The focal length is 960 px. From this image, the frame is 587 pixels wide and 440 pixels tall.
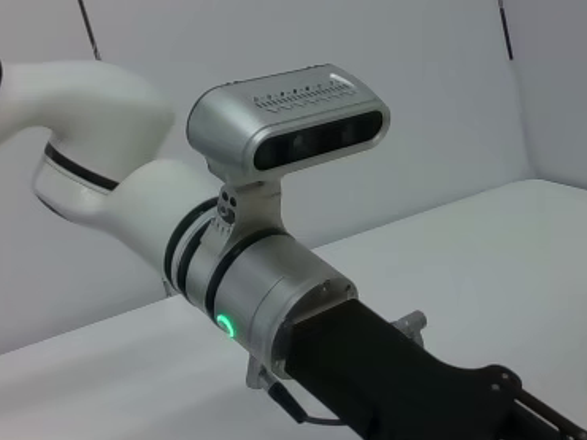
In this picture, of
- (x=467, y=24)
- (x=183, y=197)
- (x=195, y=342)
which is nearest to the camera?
(x=183, y=197)

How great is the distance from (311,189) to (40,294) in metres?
0.272

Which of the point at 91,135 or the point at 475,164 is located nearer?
the point at 91,135

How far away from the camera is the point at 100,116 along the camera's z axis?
545 millimetres

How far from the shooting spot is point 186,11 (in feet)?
2.886

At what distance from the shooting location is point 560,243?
80.3 centimetres

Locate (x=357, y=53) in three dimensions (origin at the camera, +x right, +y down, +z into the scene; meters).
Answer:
(0.063, -0.164, 0.939)

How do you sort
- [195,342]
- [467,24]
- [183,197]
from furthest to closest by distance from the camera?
[467,24] > [195,342] > [183,197]

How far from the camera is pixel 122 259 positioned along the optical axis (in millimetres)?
916

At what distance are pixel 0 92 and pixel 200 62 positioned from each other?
38.9 centimetres

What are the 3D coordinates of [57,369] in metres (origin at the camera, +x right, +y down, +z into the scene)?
(-0.192, 0.122, 0.811)

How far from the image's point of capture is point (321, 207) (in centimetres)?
96.2

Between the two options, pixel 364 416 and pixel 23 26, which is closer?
pixel 364 416

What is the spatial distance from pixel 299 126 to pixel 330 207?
535 mm

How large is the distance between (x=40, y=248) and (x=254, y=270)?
0.477 meters

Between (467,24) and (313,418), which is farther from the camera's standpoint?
(467,24)

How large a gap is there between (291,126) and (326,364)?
4.20 inches

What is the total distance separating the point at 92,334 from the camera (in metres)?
0.878

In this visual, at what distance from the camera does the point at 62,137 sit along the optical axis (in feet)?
1.808

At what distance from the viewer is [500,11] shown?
978mm

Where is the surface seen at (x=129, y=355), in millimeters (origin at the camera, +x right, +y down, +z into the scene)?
(-133, 109, 798)

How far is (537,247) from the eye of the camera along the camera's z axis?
2.652ft

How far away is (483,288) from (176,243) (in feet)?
1.061
